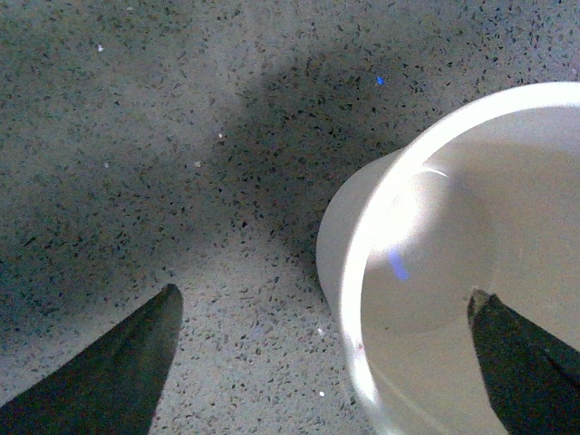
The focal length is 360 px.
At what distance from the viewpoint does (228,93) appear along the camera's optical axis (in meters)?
0.154

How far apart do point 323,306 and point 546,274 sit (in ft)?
0.287

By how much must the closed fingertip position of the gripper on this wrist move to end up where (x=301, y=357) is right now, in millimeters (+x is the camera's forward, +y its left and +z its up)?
(57, 4, -38)

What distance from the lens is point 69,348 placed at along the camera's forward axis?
0.149 metres

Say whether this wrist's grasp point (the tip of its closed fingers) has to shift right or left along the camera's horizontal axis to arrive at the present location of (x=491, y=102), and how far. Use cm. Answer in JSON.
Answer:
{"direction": "right", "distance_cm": 3.4}

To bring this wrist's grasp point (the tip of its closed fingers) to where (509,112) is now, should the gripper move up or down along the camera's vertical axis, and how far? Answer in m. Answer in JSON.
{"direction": "up", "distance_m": 0.046}

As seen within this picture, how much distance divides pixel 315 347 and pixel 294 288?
1.11 inches

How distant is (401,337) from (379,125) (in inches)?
3.70

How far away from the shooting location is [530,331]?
8.1 centimetres

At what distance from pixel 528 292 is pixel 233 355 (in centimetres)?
12.4

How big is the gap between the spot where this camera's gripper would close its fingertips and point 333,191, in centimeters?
6.7

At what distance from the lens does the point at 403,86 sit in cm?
16.0

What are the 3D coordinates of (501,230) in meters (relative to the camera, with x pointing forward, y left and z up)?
(0.157, -0.093, -0.003)

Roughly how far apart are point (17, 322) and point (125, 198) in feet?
0.223

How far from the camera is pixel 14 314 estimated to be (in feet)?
0.487

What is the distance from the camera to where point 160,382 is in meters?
0.089

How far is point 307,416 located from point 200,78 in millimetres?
154

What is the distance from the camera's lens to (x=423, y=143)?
77 mm

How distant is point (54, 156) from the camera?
0.487 feet

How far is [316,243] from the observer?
0.509 feet

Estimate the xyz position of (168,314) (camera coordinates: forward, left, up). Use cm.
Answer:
(9.1, 3.1, -2.3)

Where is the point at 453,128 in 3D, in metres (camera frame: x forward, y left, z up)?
(0.077, -0.035, 0.020)
